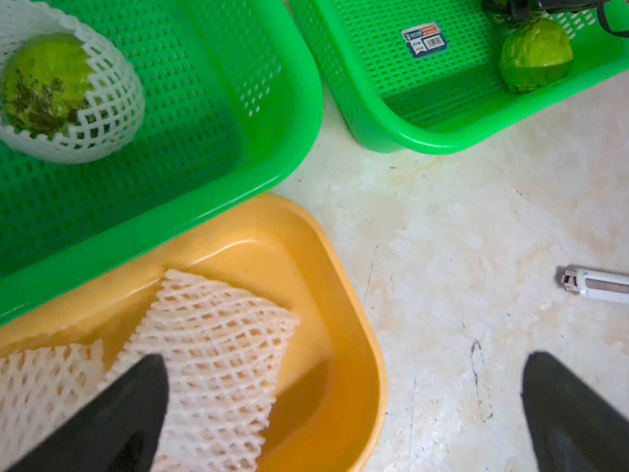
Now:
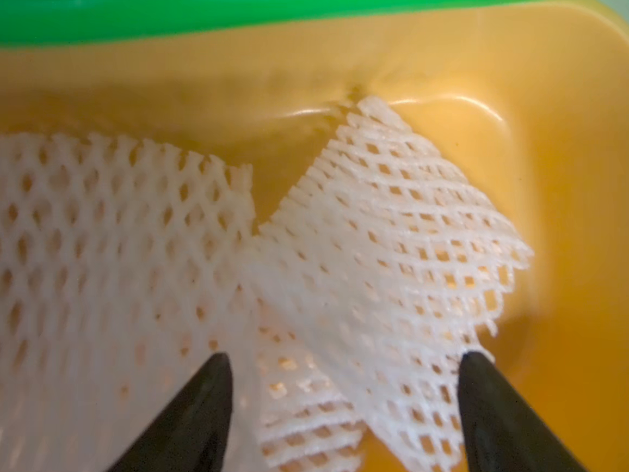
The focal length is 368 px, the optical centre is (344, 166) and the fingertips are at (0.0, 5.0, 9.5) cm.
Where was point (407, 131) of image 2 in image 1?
[199, 280]
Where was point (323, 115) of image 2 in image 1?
[149, 287]
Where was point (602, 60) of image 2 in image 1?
[284, 215]
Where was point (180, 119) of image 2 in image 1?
[52, 327]
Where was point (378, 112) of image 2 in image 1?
[178, 275]
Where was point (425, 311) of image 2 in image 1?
[218, 386]
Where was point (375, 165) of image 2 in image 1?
[180, 309]
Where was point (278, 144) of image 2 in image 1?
[121, 317]
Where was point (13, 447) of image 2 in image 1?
out of view
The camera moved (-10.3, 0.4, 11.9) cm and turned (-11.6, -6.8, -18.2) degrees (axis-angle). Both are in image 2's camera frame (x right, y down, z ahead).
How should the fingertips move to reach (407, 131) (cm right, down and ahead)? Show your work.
Same point in image 1: (199, 280)
Lens distortion: small
Without the rotation = (199, 280) rotated by (11.6, 6.8, 18.2) degrees = (235, 160)
Shift in x = 235 - 407 = -172 px
Pixels from centre = 235 - 344 = -109 px
Depth = (focal length * move right - pixels from centre * move ahead) / shift = (368 * (-10.3) - (-109) * 11.9) / (-172) = (-3790.4 - (-1297.1)) / (-172) = -2493.3 / (-172) = 14.5 cm
Right of the camera = (x - centre x) * depth / focal length = (407 - 344) * 14.5 / 368 = 2.5 cm
Down from the camera = (y - centre y) * depth / focal length = (131 - 166) * 14.5 / 368 = -1.4 cm
From the fingertips = (right, down, depth) - fingertips = (2.5, -1.4, 14.5) - (0.0, 5.0, 9.5) = (2.5, -6.4, 5.0) cm
Between the fingers? no
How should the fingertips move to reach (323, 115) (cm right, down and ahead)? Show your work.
Same point in image 1: (149, 287)
Lens distortion: small
Without the rotation = (149, 287) rotated by (11.6, 6.8, 18.2) degrees = (192, 151)
Shift in x = 192 - 323 = -131 px
Pixels from centre = 192 - 344 = -152 px
Depth = (focal length * move right - pixels from centre * move ahead) / shift = (368 * (-10.3) - (-152) * 11.9) / (-131) = (-3790.4 - (-1808.8)) / (-131) = -1981.6 / (-131) = 15.1 cm
Right of the camera = (x - centre x) * depth / focal length = (323 - 344) * 15.1 / 368 = -0.9 cm
Down from the camera = (y - centre y) * depth / focal length = (115 - 166) * 15.1 / 368 = -2.1 cm
From the fingertips = (right, down, depth) - fingertips = (-0.9, -2.1, 15.1) - (0.0, 5.0, 9.5) = (-0.9, -7.1, 5.6) cm
Between the fingers? no
